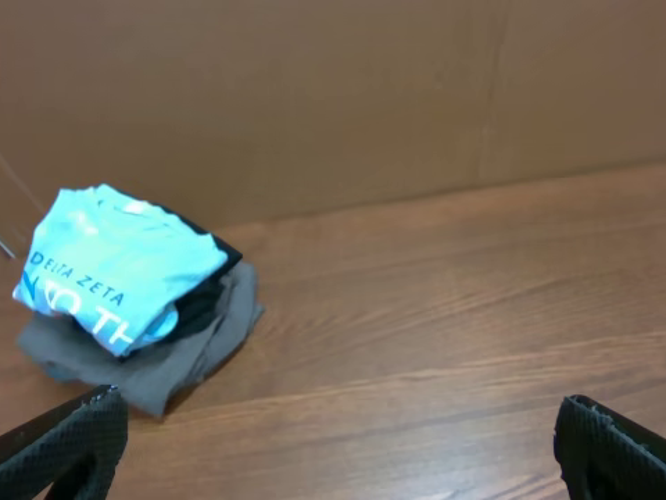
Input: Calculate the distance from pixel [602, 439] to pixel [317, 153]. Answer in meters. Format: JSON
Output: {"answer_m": 0.761}
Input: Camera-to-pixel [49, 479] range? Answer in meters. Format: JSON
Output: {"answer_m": 0.073}
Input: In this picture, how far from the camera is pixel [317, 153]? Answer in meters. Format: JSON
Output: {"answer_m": 0.806}
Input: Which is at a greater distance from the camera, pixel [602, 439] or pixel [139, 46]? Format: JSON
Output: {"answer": "pixel [139, 46]"}
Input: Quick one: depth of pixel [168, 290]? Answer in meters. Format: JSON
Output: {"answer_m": 0.575}
